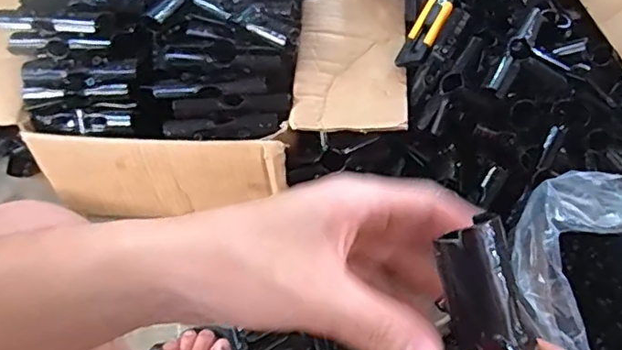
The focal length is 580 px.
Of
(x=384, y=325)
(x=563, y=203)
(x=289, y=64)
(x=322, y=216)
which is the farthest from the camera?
(x=289, y=64)

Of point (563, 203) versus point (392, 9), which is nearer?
point (563, 203)

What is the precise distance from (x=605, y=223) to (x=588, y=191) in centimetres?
4.0

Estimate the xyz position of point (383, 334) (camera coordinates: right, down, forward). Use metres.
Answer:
(0.029, 0.063, 0.228)

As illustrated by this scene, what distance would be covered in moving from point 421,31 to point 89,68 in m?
0.389

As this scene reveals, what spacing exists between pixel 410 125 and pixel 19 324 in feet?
1.635

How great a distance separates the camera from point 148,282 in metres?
0.250

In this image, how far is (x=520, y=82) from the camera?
652mm

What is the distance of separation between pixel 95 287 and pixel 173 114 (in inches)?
18.13

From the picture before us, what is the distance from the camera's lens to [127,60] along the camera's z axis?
2.285ft

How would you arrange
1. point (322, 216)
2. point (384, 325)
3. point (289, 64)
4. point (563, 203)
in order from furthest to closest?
point (289, 64) > point (563, 203) > point (322, 216) > point (384, 325)

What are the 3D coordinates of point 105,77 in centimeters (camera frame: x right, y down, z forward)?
(-22.9, -11.1, 69.3)

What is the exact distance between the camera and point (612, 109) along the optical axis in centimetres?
73.2

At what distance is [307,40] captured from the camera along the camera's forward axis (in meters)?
0.713

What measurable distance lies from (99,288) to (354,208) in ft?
0.365

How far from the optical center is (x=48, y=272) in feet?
0.853

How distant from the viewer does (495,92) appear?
0.646 meters

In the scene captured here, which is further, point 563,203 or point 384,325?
point 563,203

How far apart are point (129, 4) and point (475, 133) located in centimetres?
43.9

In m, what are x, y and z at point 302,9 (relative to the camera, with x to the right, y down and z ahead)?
(-0.008, -0.204, 0.716)

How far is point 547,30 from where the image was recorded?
0.706m

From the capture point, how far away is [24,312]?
266 millimetres

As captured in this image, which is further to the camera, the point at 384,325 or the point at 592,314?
the point at 592,314
